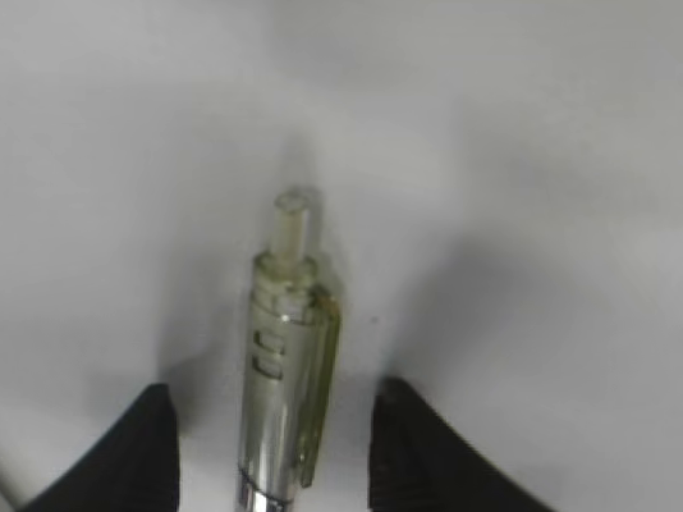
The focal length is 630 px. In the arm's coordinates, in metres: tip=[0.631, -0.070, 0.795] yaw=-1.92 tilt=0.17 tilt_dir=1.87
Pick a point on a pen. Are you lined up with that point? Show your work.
Pen: at (294, 318)
Spot straight below the gripper: (270, 400)
Offset right in the picture ≈ 0.005 m
Offset up in the picture ≈ 0.024 m
Picture right, in the arm's axes = (cos(yaw), sin(yaw)) = (cos(-1.92), sin(-1.92)) = (-0.342, -0.940)
Picture up, in the arm's axes = (-sin(yaw), cos(yaw)) = (0.940, -0.342)
Move = offset right * picture right + offset up * picture up = 0.005 * (-0.342, -0.940) + 0.024 * (0.940, -0.342) = (0.021, -0.013) m
Target = tip + move = (0.631, -0.070) + (0.021, -0.013) = (0.652, -0.083) m
Length of the move = sqrt(0.021^2 + (-0.013)^2) = 0.025 m
Lined up (within 0.02 m)? 0.025 >= 0.02, so no
